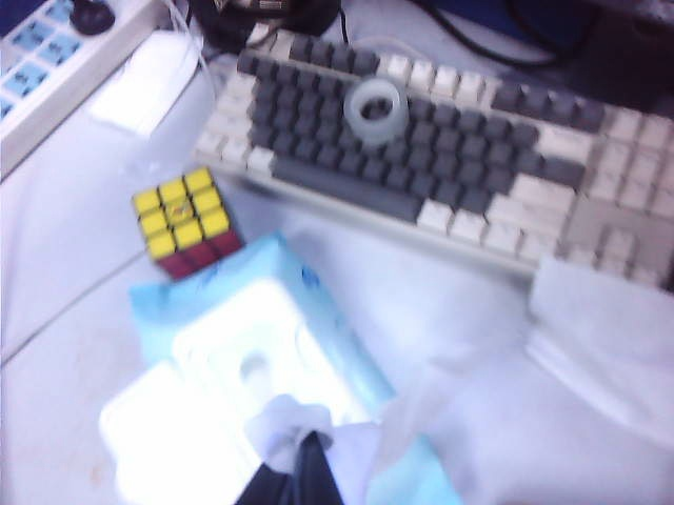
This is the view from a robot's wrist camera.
I'm checking: point x=449, y=109 further than 80 cm from the camera?
A) Yes
B) No
=> B)
Identify whichever of point x=394, y=19 and point x=8, y=489 lies farther from the camera.
A) point x=394, y=19
B) point x=8, y=489
=> A)
How far back from the lens is the keyboard at x=442, y=147?
A) 23.8 cm
B) 34.6 cm
C) 16.4 cm
D) 11.3 cm
=> B)
Report the point-to-point distance between point x=308, y=149 and the keyboard at x=442, y=147.
A) 10.1 cm
B) 2.2 cm
C) 21.7 cm
D) 4.7 cm
=> A)
